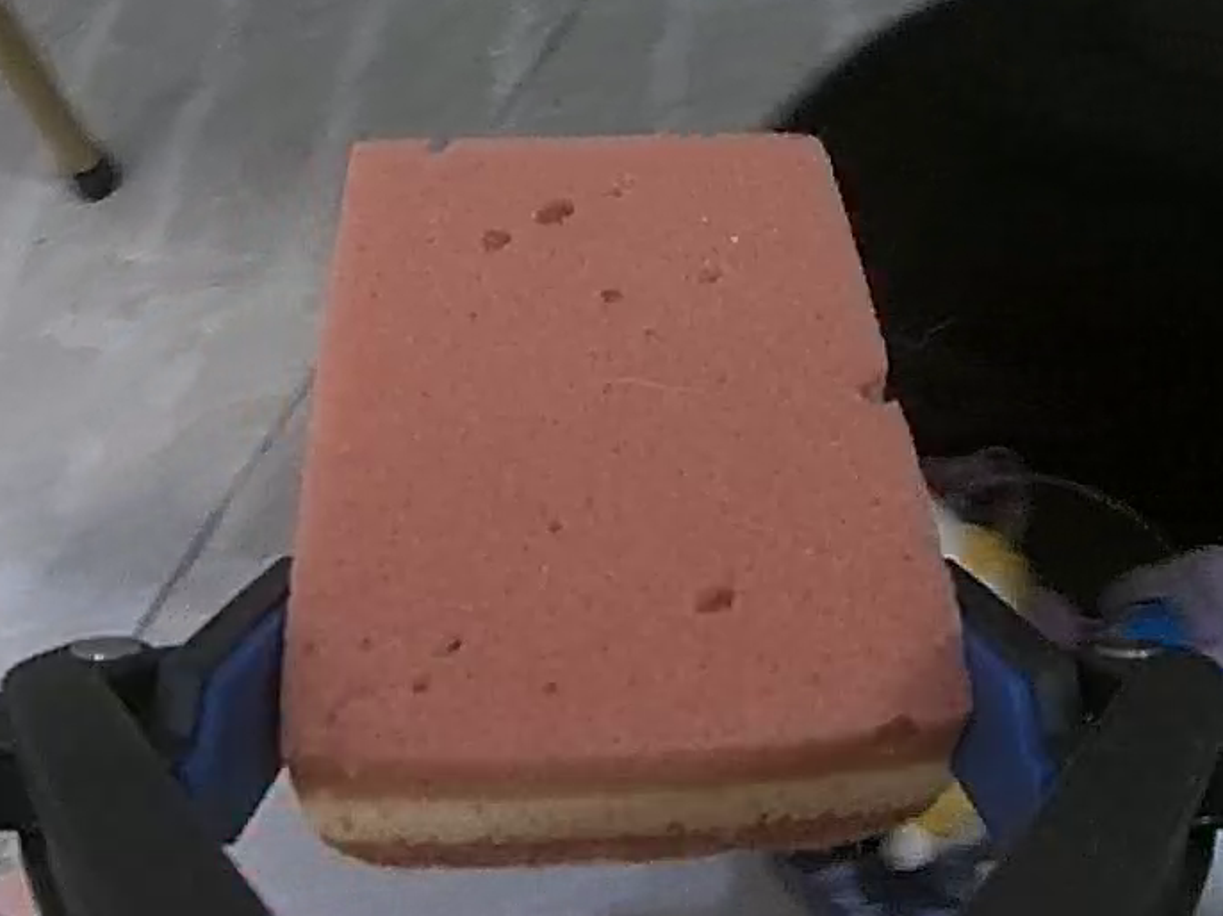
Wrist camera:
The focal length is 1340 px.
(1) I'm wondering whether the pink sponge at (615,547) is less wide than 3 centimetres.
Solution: no
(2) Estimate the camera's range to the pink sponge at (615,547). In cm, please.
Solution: It's 13.1 centimetres away.
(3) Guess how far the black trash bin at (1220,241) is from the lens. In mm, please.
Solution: Close to 330 millimetres.
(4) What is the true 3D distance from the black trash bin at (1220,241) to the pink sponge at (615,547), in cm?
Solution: Roughly 25.7 centimetres in a straight line.
